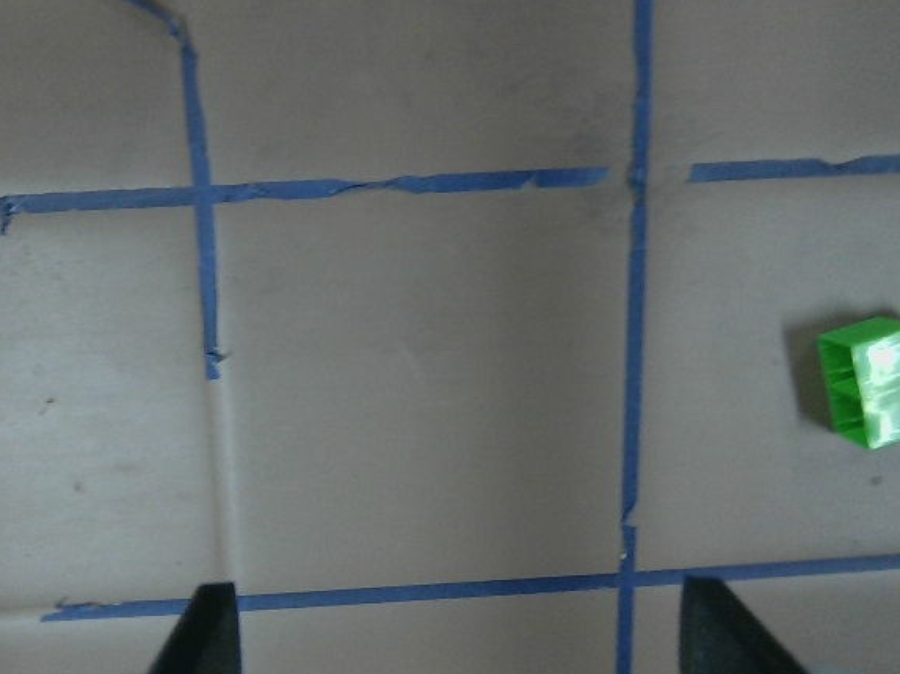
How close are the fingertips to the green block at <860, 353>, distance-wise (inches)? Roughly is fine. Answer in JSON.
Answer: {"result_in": 13}
